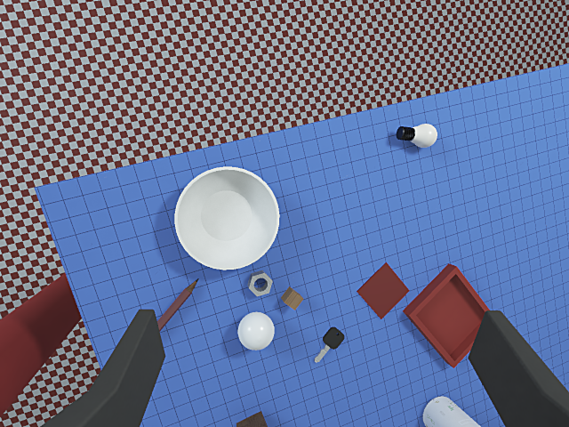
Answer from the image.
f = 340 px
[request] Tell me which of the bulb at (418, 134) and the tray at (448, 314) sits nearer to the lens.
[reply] The bulb.
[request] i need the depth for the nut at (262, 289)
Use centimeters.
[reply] 41.6 centimeters.
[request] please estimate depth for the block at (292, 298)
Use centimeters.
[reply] 41.7 centimeters.
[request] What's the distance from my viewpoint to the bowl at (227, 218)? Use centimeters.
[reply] 40.2 centimeters.
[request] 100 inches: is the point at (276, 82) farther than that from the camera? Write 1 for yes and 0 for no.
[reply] 0
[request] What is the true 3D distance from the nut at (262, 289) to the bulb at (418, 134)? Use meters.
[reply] 0.270 meters.
